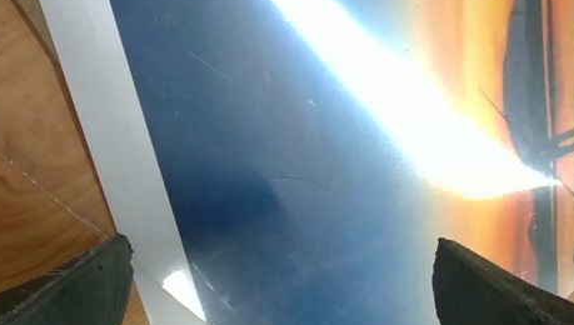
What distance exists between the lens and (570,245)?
10.09 inches

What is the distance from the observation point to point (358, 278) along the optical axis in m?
0.195

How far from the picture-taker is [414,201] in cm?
20.2

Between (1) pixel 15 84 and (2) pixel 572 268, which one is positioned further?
(2) pixel 572 268

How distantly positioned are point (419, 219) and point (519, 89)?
68mm

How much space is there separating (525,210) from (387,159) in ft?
0.276

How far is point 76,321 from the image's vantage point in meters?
0.111

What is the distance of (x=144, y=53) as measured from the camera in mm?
145

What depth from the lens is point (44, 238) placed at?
138 mm

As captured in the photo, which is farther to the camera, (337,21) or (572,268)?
(572,268)

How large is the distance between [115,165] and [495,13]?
150 mm

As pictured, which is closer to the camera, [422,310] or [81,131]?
[81,131]

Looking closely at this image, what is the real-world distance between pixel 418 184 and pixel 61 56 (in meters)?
0.129

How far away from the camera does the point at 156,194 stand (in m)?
0.152

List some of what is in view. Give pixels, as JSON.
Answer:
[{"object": "clear sheet", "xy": [393, 319]}]

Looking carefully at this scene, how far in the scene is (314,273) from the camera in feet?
0.606

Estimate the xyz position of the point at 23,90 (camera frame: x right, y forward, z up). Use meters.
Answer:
(-0.065, 0.132, 0.017)

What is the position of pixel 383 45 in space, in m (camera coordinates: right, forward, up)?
(0.032, 0.183, 0.039)
